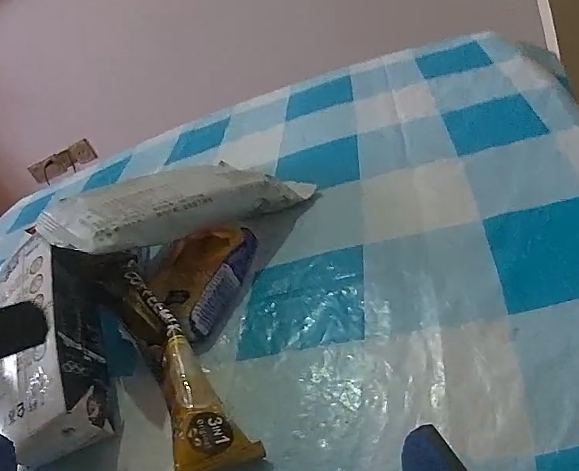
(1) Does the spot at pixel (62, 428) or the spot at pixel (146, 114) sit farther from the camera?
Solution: the spot at pixel (146, 114)
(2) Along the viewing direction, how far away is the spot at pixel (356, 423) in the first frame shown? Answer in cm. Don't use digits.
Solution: sixteen centimetres
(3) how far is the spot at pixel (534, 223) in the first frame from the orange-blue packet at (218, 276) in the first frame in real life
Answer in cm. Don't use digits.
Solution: fifteen centimetres
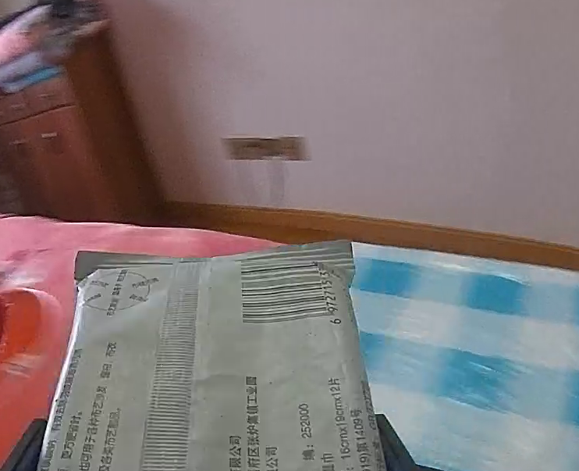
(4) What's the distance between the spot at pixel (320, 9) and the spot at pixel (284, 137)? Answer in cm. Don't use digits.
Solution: fifty-two centimetres
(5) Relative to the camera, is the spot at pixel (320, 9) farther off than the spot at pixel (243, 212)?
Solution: no
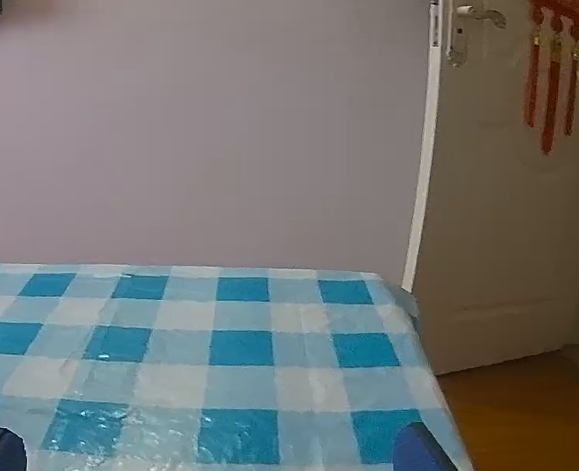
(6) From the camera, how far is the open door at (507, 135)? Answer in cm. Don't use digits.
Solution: one hundred fourteen centimetres
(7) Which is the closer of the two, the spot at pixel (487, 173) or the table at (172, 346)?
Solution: the table at (172, 346)
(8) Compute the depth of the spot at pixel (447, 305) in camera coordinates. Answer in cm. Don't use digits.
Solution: one hundred twenty-seven centimetres
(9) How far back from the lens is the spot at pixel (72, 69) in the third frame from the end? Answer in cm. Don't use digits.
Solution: one hundred forty-seven centimetres
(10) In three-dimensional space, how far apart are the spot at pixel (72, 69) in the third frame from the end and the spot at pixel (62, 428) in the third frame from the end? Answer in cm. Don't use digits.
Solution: one hundred fifty-nine centimetres
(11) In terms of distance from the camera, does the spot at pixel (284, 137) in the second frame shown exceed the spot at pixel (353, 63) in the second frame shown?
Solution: yes
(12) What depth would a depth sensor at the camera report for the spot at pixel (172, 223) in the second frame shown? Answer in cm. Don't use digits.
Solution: two hundred twenty-two centimetres
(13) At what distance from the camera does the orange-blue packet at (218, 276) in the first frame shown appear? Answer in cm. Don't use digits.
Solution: twenty-three centimetres
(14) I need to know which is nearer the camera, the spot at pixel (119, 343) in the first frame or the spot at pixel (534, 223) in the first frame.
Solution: the spot at pixel (534, 223) in the first frame
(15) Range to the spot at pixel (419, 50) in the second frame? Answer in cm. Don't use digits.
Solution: one hundred thirty-four centimetres
